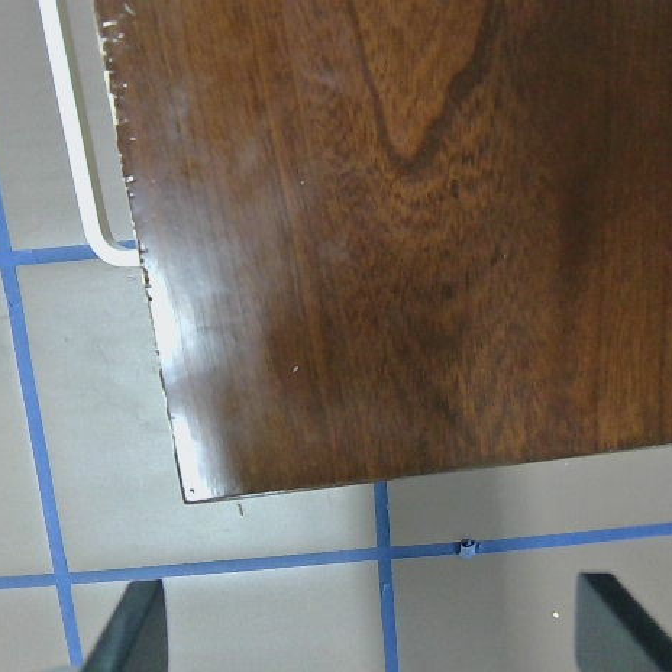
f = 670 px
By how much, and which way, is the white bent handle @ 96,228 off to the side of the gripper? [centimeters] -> 10.9 centimeters to the left
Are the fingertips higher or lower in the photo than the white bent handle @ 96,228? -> lower
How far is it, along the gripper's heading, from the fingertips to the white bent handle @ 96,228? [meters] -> 0.145 meters
